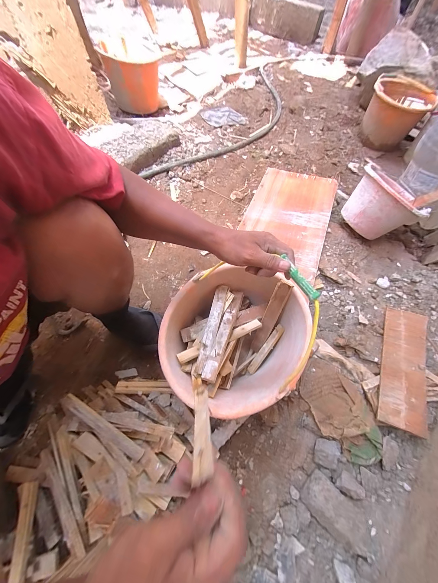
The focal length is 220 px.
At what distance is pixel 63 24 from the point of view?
2.470 ft

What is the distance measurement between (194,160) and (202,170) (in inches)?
3.15

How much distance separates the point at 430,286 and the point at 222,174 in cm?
93.8

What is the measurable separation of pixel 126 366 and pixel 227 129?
1.356m

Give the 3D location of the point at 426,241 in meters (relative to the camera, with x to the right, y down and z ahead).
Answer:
(0.835, -0.201, 0.818)

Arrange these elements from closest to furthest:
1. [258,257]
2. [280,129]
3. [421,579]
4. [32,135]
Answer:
[32,135] → [258,257] → [421,579] → [280,129]

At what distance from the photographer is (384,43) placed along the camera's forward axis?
1156 mm

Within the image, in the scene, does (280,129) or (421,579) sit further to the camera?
(280,129)

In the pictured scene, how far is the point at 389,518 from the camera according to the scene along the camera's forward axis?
424 millimetres

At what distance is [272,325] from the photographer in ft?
1.724

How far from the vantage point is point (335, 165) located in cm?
106.1

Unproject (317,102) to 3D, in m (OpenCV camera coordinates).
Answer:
(0.652, -1.247, 1.353)

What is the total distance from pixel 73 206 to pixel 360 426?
0.686 metres

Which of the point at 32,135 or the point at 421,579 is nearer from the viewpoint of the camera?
the point at 32,135

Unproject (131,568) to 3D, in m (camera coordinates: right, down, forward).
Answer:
(-0.058, 0.187, 0.154)

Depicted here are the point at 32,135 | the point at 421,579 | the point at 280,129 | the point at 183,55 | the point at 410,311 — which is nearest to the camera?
the point at 32,135

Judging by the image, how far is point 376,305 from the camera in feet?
2.205

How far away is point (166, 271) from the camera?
79.0cm

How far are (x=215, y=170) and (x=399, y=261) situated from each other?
88.5 centimetres

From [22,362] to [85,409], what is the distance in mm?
344

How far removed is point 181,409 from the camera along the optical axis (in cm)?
53.7

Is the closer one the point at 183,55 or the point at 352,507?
the point at 352,507

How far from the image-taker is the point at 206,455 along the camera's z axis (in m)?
0.191
